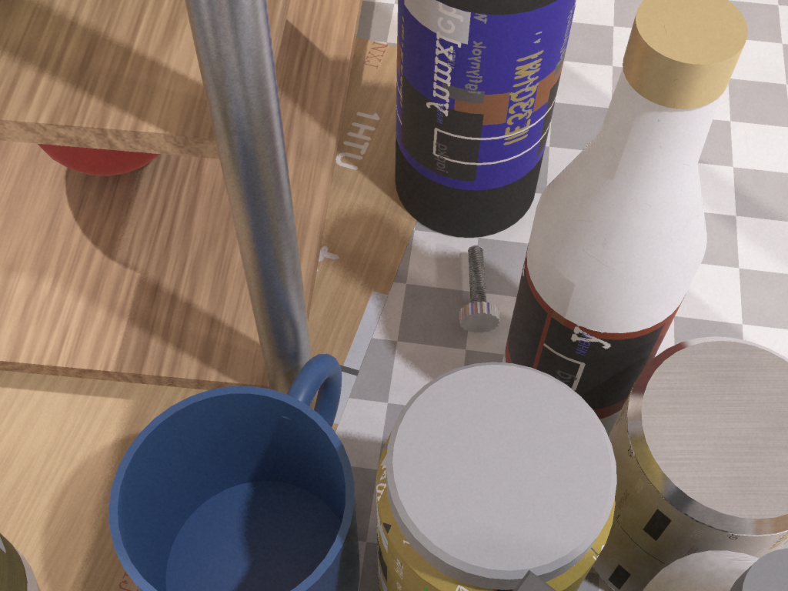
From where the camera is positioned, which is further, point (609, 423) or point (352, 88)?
point (352, 88)

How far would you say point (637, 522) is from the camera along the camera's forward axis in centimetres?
35.3

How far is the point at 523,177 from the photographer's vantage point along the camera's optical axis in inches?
18.91

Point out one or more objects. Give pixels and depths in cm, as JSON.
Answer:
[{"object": "bolt", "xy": [478, 308], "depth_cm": 46.5}, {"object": "jar", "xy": [493, 484], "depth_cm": 29.5}]

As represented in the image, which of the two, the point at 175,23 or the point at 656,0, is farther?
the point at 175,23

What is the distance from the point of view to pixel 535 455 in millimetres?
300

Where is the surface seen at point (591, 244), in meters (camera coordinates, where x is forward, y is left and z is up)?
(0.320, -0.064, 0.017)

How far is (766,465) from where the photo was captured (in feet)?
1.073

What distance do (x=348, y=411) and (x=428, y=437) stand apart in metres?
0.158

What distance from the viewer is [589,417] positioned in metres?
0.307

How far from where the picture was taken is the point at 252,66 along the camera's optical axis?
26.5 cm

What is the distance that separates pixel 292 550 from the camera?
0.417m

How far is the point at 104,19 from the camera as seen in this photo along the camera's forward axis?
331mm

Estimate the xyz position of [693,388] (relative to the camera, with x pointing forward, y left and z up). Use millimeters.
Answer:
(342, -105, -32)

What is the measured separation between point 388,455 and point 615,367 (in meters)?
0.112

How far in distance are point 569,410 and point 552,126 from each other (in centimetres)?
27.7

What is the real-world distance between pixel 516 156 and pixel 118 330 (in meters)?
0.205

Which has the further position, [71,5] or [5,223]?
[5,223]
